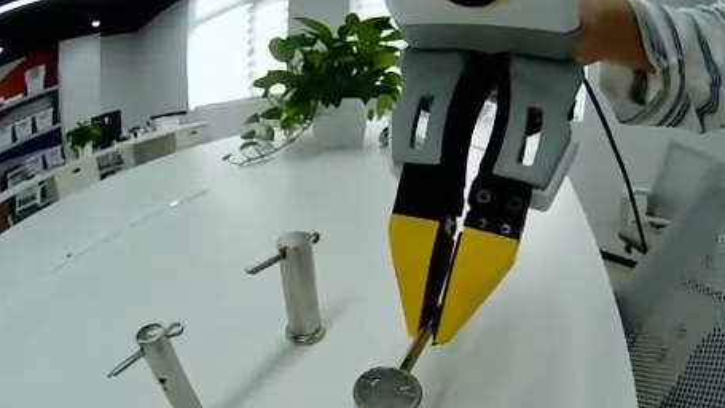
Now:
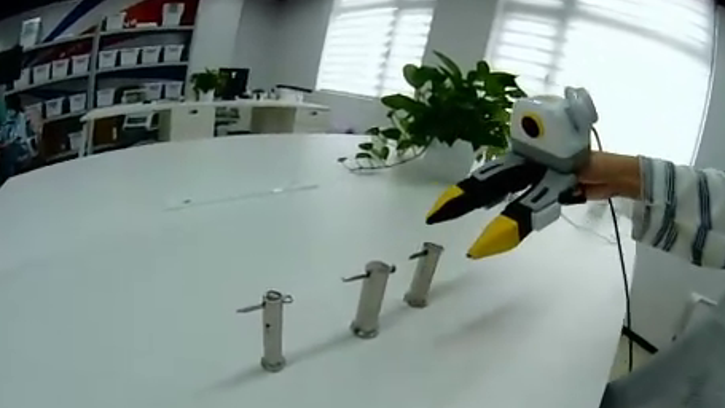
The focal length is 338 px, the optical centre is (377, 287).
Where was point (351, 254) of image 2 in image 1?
[260, 246]
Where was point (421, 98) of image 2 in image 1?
[294, 70]
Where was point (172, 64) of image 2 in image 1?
[46, 131]
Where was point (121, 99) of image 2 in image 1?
[7, 184]
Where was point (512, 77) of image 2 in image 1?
[386, 19]
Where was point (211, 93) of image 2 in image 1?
[88, 146]
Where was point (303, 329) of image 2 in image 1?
[225, 360]
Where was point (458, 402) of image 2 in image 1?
[467, 384]
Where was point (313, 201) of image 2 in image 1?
[203, 206]
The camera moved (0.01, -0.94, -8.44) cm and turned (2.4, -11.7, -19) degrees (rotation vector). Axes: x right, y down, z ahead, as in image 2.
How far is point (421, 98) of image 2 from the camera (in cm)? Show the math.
In image 1: (294, 70)
Lens distortion: too large to triangulate
Depth ≈ 84.7 cm
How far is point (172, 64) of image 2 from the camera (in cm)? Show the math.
In image 1: (46, 131)
Lens distortion: too large to triangulate
Depth ≈ 338.9 cm
